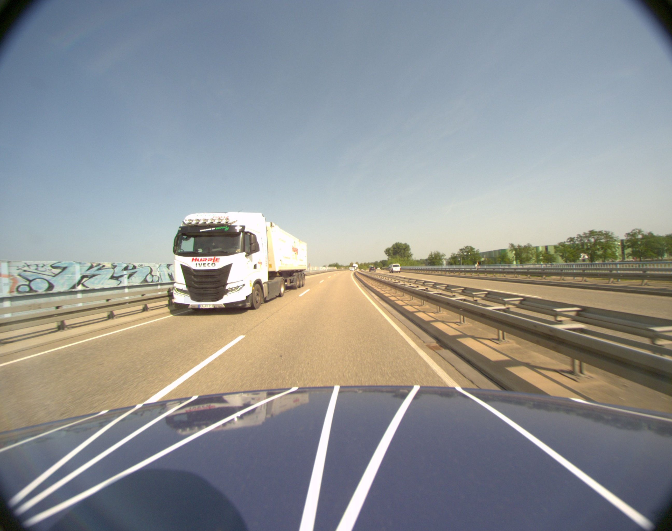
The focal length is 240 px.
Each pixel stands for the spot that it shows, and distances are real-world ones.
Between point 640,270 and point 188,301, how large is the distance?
19.3 m

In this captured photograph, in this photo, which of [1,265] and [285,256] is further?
[285,256]

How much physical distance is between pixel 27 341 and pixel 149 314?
3105 millimetres

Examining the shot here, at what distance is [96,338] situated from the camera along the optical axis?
6198 millimetres

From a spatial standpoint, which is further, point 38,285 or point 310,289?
point 310,289

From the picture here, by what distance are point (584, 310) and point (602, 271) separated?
289 inches

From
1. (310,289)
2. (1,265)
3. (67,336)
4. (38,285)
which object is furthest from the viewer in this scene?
(310,289)

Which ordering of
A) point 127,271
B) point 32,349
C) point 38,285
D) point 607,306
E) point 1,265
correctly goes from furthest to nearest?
point 127,271
point 607,306
point 38,285
point 1,265
point 32,349

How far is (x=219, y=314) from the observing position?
890 cm

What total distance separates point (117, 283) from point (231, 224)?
288 inches

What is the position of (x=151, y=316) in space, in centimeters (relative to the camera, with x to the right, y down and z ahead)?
(-680, 176, 863)

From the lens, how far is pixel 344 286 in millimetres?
19961

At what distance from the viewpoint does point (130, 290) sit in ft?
37.9

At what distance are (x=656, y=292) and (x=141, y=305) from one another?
20.5 meters

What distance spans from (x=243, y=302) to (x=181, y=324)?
75.2 inches

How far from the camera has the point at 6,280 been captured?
23.8 ft

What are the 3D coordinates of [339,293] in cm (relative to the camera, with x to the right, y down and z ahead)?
(14, 155, 1420)

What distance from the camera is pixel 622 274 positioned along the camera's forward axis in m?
11.4

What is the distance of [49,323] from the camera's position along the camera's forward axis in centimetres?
585

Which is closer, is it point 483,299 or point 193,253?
point 483,299

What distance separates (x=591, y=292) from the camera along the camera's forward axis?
39.1 feet

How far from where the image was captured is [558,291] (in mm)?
12783

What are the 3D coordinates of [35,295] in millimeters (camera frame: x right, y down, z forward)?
(-10100, 910, 7886)
